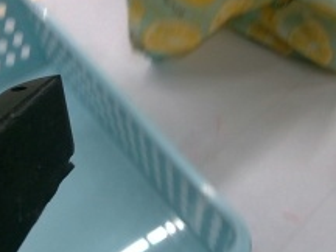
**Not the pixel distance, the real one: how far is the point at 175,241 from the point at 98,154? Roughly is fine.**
Around 10 cm.

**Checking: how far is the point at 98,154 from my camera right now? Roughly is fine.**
Around 30 cm.

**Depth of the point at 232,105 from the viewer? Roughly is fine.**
Around 32 cm.

